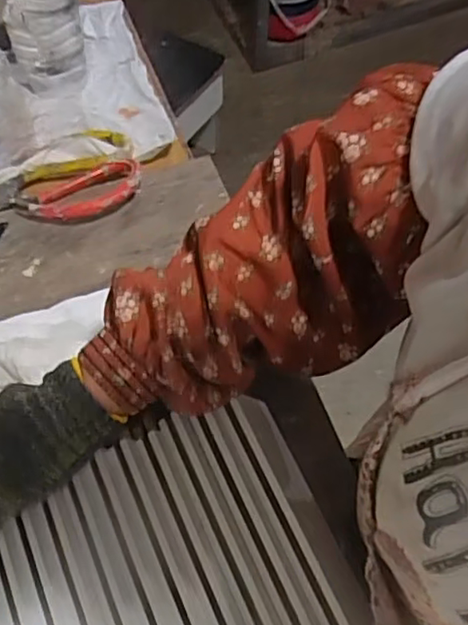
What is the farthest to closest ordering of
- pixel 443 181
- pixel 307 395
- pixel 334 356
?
pixel 307 395 > pixel 334 356 > pixel 443 181

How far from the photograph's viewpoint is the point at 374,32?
2036 mm

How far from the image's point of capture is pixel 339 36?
78.05 inches

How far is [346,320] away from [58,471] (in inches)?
7.11

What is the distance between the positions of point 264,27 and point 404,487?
1.82 metres

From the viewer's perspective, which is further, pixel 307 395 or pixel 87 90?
pixel 87 90

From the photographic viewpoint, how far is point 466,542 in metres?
0.22

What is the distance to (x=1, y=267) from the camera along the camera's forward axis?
19.80 inches

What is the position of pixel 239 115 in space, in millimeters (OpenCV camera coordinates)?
(4, -542, 1905)

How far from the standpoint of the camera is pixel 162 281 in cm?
33.3

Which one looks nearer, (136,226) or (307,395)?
(307,395)

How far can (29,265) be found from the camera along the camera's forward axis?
1.649ft

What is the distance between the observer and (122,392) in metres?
0.34

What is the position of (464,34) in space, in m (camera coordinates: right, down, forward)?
(0.687, -0.813, 2.134)

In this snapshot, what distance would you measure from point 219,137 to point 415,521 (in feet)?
5.26

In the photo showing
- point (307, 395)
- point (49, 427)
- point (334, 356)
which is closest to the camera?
point (49, 427)

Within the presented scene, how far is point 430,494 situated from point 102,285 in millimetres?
332

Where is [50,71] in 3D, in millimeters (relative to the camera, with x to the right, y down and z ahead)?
(-173, -216, 607)

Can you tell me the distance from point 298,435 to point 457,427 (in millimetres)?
207

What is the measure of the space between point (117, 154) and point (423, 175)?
1.129 ft

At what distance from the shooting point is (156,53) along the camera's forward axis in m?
1.51

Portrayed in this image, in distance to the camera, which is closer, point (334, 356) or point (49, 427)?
point (49, 427)

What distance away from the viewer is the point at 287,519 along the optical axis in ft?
1.19
